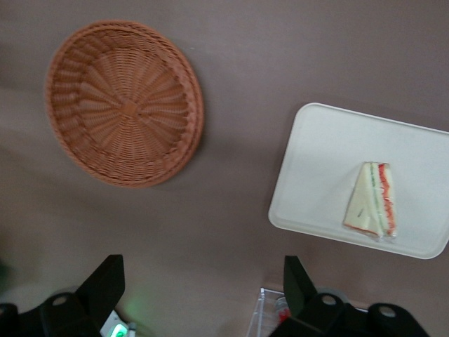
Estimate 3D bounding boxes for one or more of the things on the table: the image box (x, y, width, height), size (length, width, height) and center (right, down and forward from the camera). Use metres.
- brown wicker basket: [46, 21, 157, 166]; [0.283, 0.281, 0.061]; [-0.180, -0.110, 0.514] m

